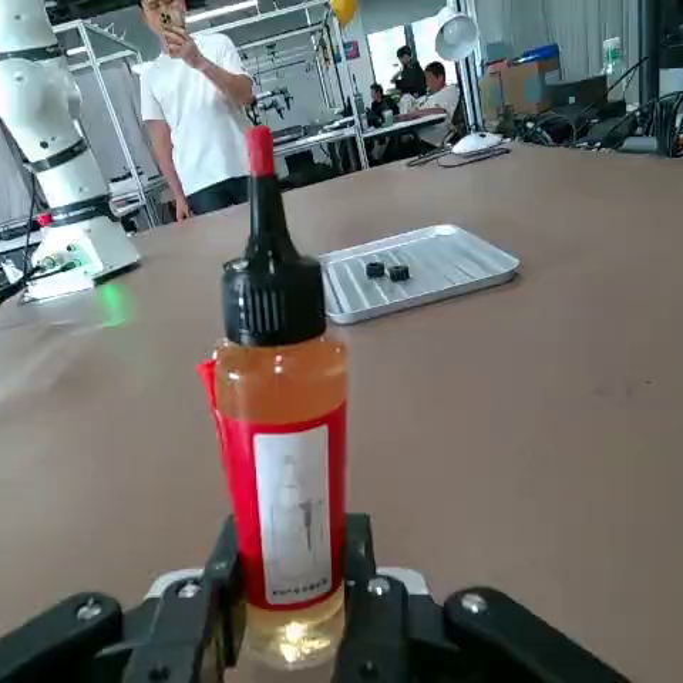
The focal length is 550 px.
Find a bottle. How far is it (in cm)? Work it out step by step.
Location: (281, 427)
Edges: (212, 397), (346, 397)
Size in pixels = 346 - 212 = 134 px
Real size ~ 2.9 cm
Depth = focal length * real size / size in pixels = 550 * 2.9 / 134 = 11.9 cm
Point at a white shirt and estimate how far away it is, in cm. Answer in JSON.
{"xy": [195, 114], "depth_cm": 225.2}
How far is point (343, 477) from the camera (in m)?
0.129
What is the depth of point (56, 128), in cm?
96.4
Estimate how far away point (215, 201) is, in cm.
236.9
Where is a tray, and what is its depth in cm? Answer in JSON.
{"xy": [473, 256], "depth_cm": 61.5}
